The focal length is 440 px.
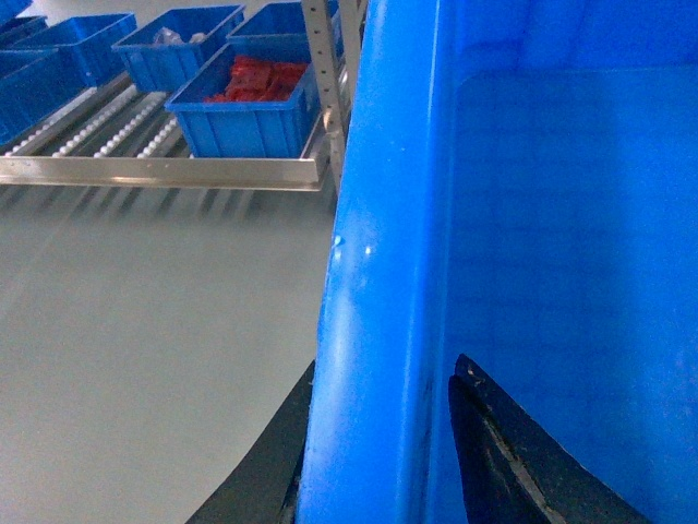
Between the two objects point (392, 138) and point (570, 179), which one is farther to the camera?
point (570, 179)

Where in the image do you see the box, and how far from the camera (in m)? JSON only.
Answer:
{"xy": [382, 273], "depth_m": 0.070}

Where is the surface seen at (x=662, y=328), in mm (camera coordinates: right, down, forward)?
(146, 28, 213)

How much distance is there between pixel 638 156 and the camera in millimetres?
242

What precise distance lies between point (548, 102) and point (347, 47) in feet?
3.18

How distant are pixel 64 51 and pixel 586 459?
2090 millimetres

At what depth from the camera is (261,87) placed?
54.59 inches

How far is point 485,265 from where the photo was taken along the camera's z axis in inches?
9.14

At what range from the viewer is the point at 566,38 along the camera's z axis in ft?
0.81

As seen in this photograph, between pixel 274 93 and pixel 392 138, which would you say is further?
pixel 274 93

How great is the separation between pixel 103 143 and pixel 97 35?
1.825 ft

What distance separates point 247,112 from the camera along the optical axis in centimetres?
113.7

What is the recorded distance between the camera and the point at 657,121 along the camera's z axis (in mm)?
248

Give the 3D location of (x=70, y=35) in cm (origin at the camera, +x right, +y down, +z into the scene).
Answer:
(-125.8, -101.7, 191.8)

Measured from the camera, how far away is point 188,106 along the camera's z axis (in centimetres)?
115.0

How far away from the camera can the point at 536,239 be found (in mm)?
235

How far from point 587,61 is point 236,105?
1.02m

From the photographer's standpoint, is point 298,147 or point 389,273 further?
point 298,147
